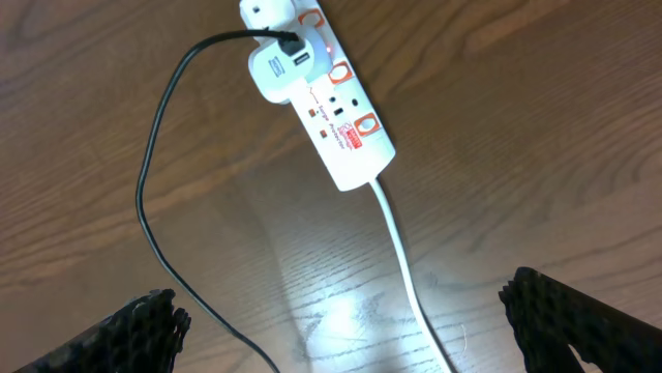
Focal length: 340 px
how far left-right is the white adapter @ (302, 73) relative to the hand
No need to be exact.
2cm left
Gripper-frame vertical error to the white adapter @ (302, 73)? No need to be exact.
4cm up
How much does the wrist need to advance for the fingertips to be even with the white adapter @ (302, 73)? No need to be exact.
22cm
